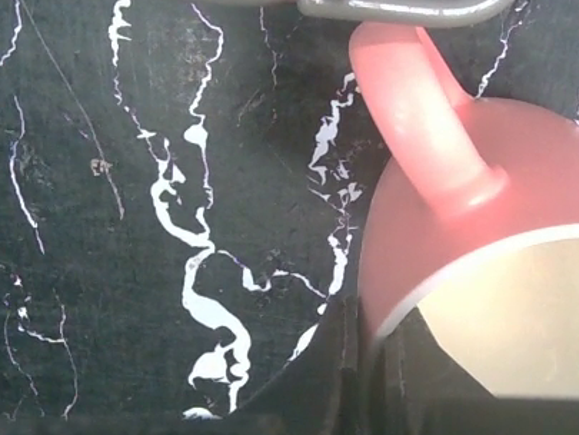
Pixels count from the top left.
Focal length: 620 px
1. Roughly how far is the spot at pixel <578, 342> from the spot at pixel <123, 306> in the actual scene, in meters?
0.156
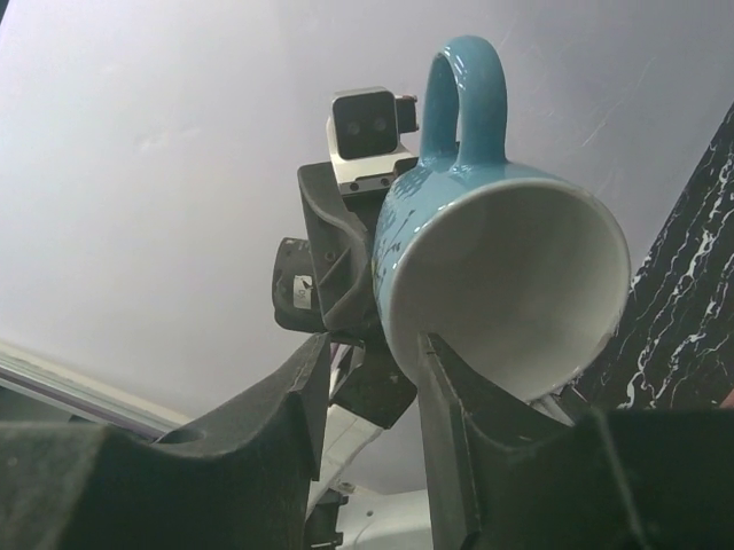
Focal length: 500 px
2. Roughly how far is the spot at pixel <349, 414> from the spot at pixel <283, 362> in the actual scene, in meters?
0.387
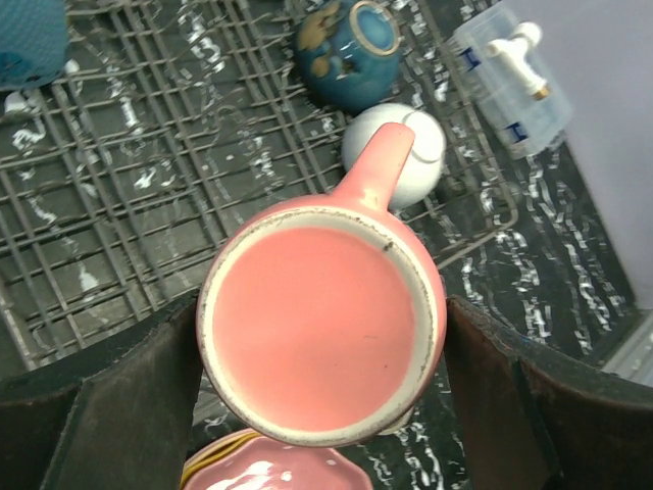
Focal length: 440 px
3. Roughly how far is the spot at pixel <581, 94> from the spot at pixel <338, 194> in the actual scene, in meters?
0.746
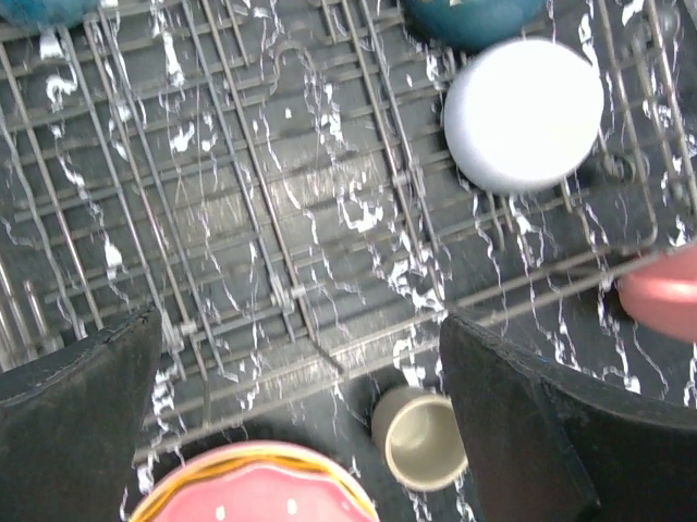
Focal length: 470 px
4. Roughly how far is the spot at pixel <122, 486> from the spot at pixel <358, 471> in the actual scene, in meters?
0.292
